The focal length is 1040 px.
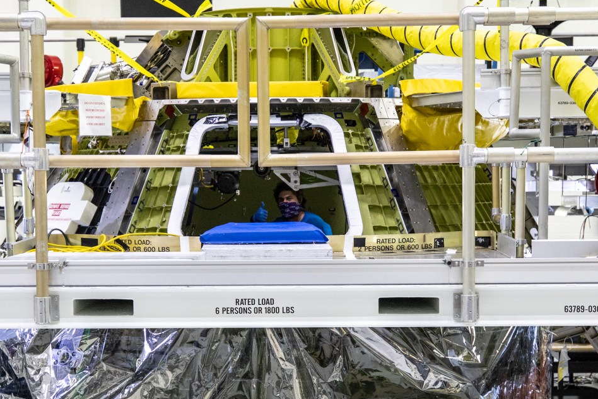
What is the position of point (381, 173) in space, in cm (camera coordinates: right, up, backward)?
(49, 15, -618)

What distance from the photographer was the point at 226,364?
4.78 m

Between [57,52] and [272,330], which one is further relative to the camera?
[57,52]

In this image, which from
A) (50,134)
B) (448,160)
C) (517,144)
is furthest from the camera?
(517,144)

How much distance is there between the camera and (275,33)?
8.07 metres

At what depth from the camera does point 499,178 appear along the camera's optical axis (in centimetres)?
610

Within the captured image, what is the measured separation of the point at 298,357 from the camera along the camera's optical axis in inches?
188

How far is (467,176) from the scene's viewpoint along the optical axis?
144 inches

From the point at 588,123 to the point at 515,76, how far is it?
2.87 metres

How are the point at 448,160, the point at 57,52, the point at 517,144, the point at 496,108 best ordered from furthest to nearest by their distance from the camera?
the point at 57,52, the point at 517,144, the point at 496,108, the point at 448,160

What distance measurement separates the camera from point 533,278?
3.80 meters

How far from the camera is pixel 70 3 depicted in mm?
15039

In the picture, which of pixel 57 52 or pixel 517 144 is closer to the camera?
pixel 517 144

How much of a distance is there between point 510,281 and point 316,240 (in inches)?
43.0

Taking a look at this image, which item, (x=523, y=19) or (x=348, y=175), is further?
(x=348, y=175)

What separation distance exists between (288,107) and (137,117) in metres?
0.96

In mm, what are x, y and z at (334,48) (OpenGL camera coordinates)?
(260, 1103, -7800)

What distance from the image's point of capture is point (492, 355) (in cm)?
499

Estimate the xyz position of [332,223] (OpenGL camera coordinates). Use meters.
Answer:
(0.22, -0.17, -7.01)

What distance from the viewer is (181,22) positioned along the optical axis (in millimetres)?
3695

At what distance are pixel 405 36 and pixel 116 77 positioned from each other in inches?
104

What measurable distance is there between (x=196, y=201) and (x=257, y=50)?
115 inches

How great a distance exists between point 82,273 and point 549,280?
1.71 meters
